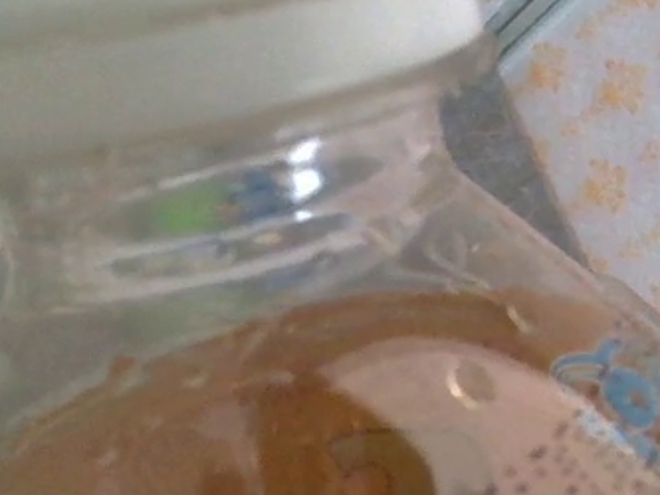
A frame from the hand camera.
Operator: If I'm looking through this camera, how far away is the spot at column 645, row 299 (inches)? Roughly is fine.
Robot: 29
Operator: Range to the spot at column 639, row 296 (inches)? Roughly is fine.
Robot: 29
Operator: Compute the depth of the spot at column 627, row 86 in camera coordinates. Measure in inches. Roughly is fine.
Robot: 29
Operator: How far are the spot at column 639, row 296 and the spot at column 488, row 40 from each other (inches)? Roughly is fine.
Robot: 12
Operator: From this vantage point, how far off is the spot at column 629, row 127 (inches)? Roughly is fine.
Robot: 29
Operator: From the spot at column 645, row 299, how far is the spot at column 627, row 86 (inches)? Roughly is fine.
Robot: 8
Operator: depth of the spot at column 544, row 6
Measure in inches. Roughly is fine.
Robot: 31
